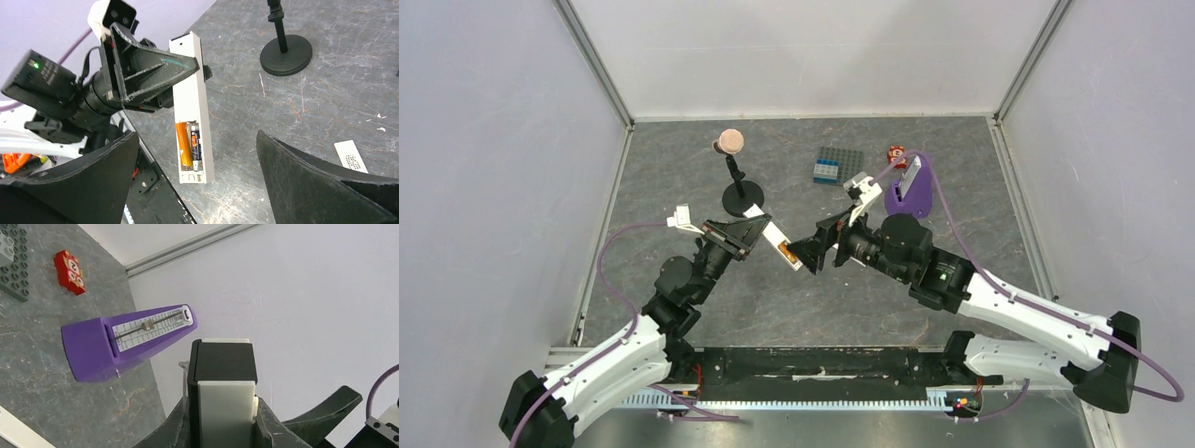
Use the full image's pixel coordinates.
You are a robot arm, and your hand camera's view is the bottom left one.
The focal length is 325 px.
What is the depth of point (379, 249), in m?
0.854
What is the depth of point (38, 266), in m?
0.509
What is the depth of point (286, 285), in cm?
88.2
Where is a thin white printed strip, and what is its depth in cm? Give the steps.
Location: (6, 421)
Opposite edges: (0, 437), (16, 417)
Size in pixels = sqrt((16 - 0)^2 + (437 - 417)^2) = 26 px
Real size: about 2.6 cm
Depth = focal length * real size / size in pixels = 325 * 2.6 / 26 = 32.5 cm
